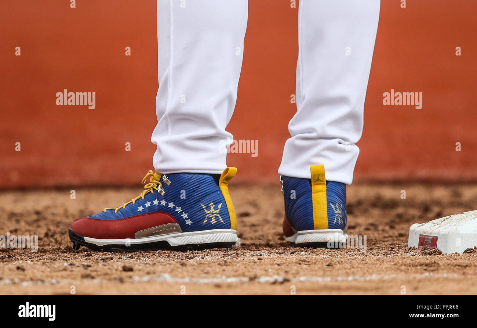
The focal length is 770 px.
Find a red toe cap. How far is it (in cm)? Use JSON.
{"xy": [119, 225], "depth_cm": 139.6}
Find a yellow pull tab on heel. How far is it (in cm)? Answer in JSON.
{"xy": [319, 197], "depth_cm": 143.5}
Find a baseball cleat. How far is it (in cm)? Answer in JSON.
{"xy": [166, 216], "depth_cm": 139.0}
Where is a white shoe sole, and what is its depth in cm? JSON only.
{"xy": [164, 240], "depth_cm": 139.9}
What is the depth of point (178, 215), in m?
1.387
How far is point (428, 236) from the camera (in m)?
1.408
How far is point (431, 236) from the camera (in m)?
1.401
